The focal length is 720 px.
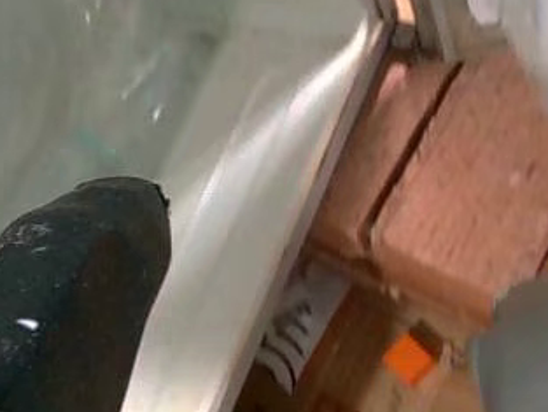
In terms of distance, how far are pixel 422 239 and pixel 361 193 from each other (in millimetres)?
48

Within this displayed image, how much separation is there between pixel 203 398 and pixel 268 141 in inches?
5.68

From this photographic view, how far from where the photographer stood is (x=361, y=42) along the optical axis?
412 mm

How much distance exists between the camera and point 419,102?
1.444 ft

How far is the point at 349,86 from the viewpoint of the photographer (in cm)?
40.8

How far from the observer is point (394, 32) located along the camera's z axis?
42.6 cm

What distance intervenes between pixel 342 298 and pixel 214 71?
25.7cm

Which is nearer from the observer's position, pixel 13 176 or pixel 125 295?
pixel 125 295

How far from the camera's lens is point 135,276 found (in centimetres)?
8.9

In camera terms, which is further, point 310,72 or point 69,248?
point 310,72

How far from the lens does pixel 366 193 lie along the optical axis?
1.426 ft

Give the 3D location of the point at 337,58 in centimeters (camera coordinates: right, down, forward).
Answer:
(3.7, -8.6, 41.4)

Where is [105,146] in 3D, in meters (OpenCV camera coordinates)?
(-0.090, -0.033, 0.398)

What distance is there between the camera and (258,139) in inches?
16.31

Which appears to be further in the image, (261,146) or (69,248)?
(261,146)

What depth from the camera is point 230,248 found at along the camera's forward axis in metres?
0.400

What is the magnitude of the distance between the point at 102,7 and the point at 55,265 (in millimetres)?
316

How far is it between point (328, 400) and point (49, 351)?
0.545m

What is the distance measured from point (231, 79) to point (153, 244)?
34.5 cm

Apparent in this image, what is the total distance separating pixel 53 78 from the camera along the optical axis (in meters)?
0.354

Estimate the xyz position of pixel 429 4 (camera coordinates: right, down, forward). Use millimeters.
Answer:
(84, -110, 379)
